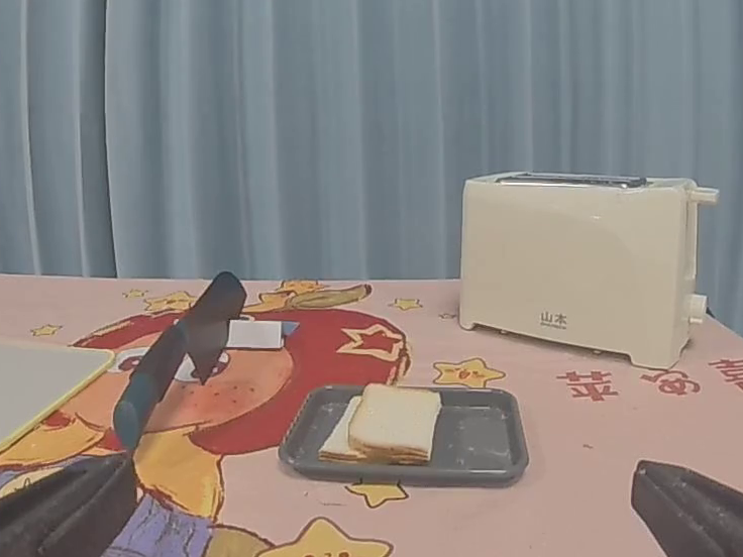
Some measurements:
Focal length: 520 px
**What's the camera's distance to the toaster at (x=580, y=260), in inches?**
About 18.1 inches from the camera.

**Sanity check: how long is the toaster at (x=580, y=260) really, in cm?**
around 22.6 centimetres

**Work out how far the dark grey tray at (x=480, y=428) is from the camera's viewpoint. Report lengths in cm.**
35.8 centimetres or so.

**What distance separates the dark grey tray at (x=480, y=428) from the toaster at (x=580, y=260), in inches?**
~7.3 inches

